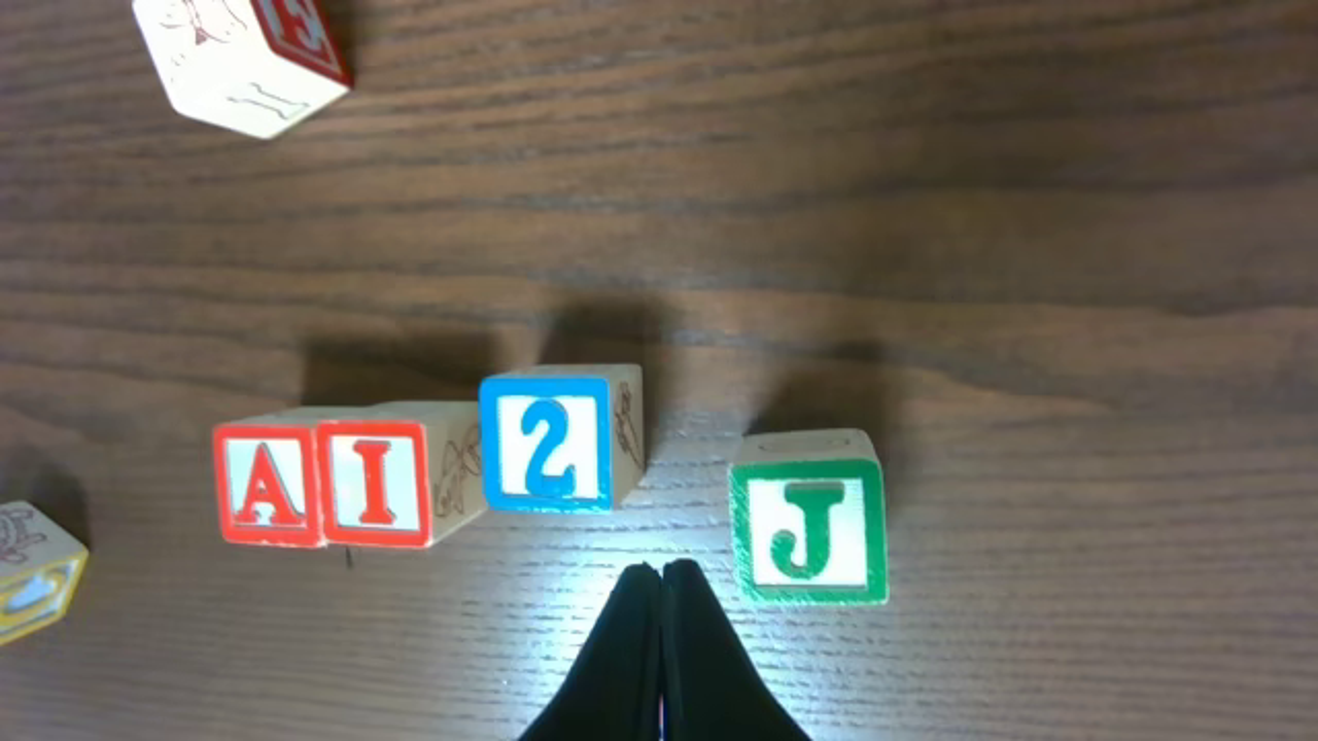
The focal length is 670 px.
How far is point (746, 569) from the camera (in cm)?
13.7
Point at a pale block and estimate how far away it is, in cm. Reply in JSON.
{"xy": [44, 556], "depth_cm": 20.5}
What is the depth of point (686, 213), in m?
0.16
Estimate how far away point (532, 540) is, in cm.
18.0
